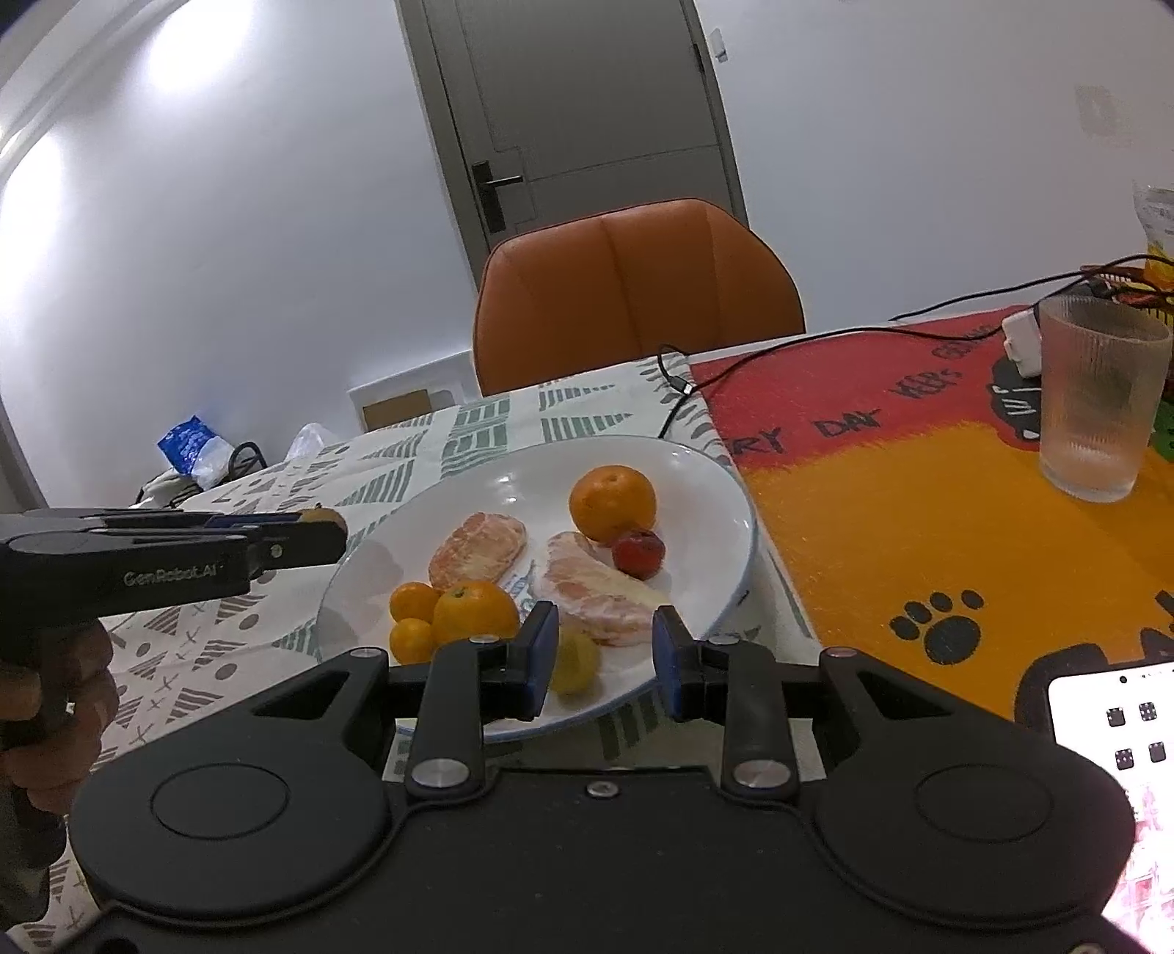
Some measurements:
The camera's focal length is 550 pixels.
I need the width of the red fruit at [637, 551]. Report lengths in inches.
0.9 inches or so.

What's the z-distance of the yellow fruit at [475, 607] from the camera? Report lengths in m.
Around 0.216 meters.

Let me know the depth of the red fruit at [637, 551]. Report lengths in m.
About 0.245 meters.

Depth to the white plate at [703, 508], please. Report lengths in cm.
25.2 centimeters from the camera.

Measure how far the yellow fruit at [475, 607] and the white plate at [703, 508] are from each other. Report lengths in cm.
11.2 centimeters or so.

